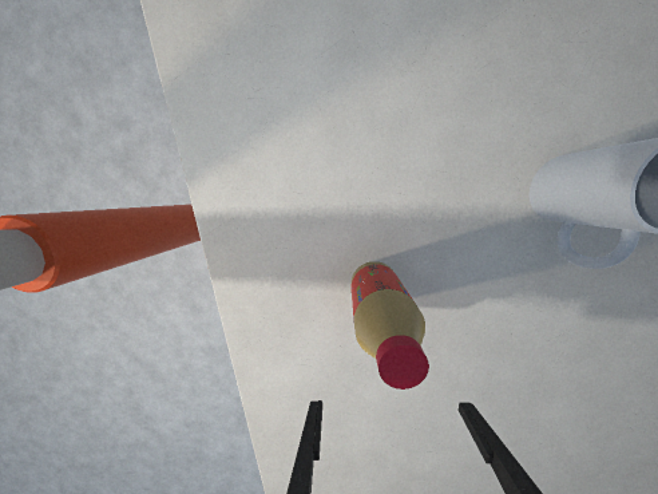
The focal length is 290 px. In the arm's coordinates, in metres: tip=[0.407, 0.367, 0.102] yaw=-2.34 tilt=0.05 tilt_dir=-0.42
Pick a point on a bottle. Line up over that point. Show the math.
Bottle: pixel (388, 325)
Where the gripper would land: (381, 365)
Offset right in the picture ≈ 0.008 m
Offset up in the picture ≈ 0.013 m
Picture right, in the arm's axes = (cos(yaw), sin(yaw)) = (cos(-2.34), sin(-2.34)) = (-0.696, -0.718)
Picture up, in the arm's axes = (-sin(yaw), cos(yaw)) = (0.718, -0.696)
Move = offset right × picture right + offset up × picture up = 0.008 × (-0.696, -0.718) + 0.013 × (0.718, -0.696) = (0.004, -0.015) m
Goal = tip + move = (0.407, 0.367) + (0.004, -0.015) = (0.411, 0.352) m
Length of the move = √(0.004² + (-0.015)²) = 0.016 m
Lined up before moving (within 0.02 m)? 0.016 < 0.02, so yes
